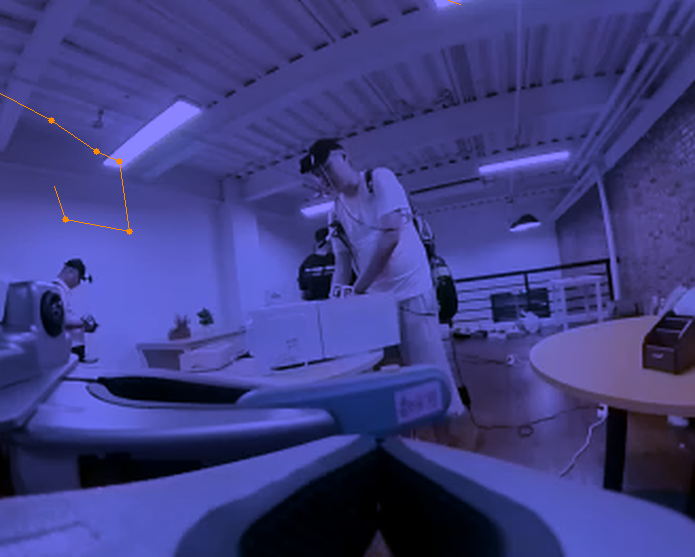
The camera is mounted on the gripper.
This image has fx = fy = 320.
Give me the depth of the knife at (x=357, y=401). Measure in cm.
13
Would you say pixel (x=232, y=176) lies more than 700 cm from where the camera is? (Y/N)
N
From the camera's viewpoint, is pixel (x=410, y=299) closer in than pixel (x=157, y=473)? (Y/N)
N
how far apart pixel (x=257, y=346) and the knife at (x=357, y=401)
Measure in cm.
121
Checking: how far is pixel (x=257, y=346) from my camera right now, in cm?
126
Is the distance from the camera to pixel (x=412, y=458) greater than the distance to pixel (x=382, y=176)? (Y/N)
N
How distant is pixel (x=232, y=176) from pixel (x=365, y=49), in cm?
317
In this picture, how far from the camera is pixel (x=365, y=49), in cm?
211
